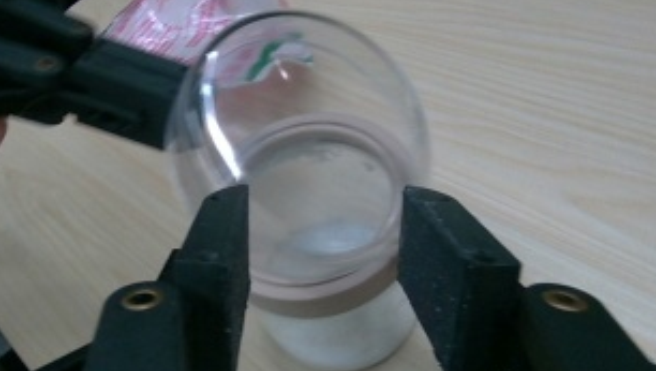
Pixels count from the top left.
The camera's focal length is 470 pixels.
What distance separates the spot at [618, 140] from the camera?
10.6 inches.

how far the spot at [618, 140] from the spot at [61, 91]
10.8 inches.

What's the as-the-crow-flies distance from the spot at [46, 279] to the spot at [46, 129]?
5.7 inches.

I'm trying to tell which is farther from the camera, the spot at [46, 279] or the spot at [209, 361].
The spot at [46, 279].

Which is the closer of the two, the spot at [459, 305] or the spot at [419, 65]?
The spot at [459, 305].

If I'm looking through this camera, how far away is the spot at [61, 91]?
5.4 inches.

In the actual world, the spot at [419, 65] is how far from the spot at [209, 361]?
11.4 inches.

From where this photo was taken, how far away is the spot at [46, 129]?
14.1 inches.

